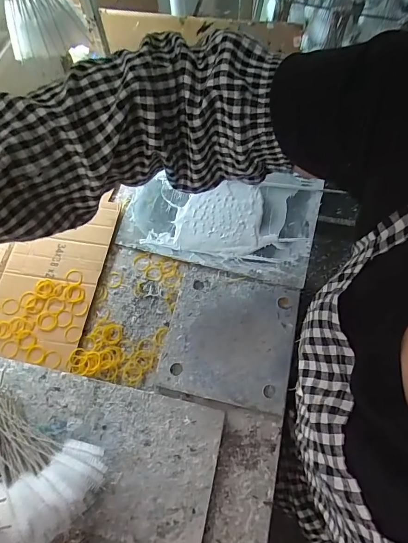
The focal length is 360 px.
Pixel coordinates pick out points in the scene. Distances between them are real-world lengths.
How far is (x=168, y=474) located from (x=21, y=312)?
33.8cm

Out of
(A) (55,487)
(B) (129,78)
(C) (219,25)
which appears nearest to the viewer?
(B) (129,78)

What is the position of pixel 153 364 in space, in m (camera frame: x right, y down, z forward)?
(-0.076, 0.142, 0.541)

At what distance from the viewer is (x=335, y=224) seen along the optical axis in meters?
1.312

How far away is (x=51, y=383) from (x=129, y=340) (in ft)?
0.413

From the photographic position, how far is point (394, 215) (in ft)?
0.850

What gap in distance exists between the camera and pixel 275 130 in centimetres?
27.9

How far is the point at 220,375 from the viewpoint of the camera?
1.719 feet

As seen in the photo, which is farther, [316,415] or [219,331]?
[219,331]

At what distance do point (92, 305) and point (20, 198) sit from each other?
0.345 meters

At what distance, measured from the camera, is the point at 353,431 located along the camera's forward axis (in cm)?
26.6

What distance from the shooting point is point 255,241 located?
2.028 feet

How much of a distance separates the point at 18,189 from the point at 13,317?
15.28 inches

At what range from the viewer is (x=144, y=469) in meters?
0.470

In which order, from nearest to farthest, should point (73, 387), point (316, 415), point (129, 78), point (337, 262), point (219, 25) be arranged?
point (129, 78) < point (316, 415) < point (73, 387) < point (219, 25) < point (337, 262)

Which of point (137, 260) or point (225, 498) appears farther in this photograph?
point (137, 260)

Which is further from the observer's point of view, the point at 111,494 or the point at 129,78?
the point at 111,494

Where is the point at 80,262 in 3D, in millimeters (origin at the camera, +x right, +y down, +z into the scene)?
(-211, -15, 612)

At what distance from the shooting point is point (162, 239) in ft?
2.082

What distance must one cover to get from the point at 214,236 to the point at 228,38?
37.6cm

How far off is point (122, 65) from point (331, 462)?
0.345m

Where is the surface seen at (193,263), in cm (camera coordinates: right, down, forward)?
(-1.8, -1.3, 60.8)

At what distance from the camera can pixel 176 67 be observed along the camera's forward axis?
28.3 cm
